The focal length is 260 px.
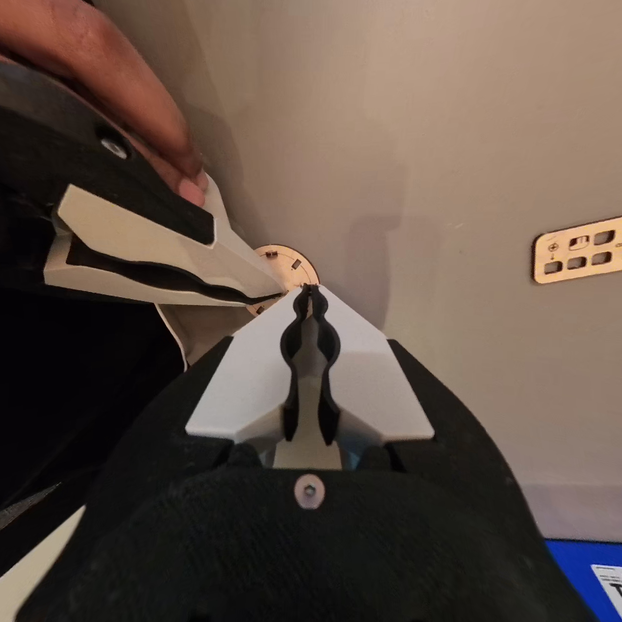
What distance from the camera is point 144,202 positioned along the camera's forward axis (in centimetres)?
7.7

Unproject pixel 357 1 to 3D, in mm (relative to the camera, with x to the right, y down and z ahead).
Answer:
(18, -123, 103)

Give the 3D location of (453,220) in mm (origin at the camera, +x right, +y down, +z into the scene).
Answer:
(71, -45, 130)

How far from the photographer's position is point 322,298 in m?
0.119

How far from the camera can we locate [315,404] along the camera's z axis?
201 mm

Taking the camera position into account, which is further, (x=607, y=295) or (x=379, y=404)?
(x=607, y=295)

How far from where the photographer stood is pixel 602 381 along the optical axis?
0.490ft

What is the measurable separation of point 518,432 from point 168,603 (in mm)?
215

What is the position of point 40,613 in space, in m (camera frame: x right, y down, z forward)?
(-0.041, 0.046, 0.040)

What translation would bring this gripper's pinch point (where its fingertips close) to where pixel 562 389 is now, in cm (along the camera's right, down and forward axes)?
(15.1, 6.1, 0.3)

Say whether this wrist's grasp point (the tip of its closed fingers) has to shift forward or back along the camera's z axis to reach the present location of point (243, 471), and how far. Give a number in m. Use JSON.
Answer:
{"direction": "back", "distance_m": 0.100}

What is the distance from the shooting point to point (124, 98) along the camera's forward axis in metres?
0.082

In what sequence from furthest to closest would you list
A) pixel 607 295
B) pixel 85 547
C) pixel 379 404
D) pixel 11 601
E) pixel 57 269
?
pixel 11 601 → pixel 607 295 → pixel 57 269 → pixel 379 404 → pixel 85 547

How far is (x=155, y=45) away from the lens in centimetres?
12.2

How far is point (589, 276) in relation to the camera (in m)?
0.128

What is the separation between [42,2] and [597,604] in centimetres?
39.1

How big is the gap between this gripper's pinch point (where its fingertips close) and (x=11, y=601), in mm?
744

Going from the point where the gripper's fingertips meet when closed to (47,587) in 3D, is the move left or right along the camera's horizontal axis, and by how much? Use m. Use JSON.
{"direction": "left", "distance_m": 0.042}

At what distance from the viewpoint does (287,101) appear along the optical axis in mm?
122

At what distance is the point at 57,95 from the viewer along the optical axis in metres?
0.061

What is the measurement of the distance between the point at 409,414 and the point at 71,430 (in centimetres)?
20.0

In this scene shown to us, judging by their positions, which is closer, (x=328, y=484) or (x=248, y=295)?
(x=328, y=484)

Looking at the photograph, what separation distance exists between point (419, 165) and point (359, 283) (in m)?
0.065

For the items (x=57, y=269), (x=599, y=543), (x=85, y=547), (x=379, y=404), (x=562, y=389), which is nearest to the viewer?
(x=85, y=547)

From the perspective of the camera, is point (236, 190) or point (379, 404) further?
point (236, 190)

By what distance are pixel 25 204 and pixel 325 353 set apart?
10.5 cm

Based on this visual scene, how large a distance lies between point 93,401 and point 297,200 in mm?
178
